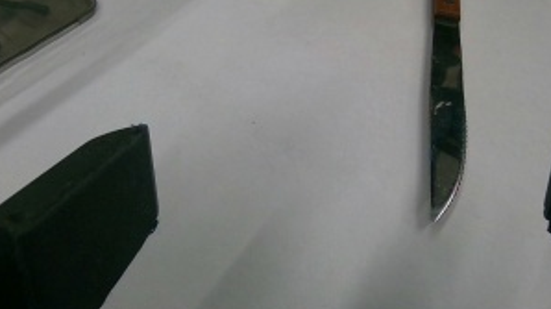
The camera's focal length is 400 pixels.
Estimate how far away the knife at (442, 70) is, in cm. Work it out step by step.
Actual size ≈ 1.3 cm
Edges: (431, 70), (461, 70)
Size in pixels = 461 − 431 = 30 px
Depth = focal length × actual size ÷ size in pixels = 400 × 1.3 ÷ 30 = 17.3 cm
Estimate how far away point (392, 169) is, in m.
0.147
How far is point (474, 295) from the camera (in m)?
0.122
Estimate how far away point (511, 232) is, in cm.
13.6
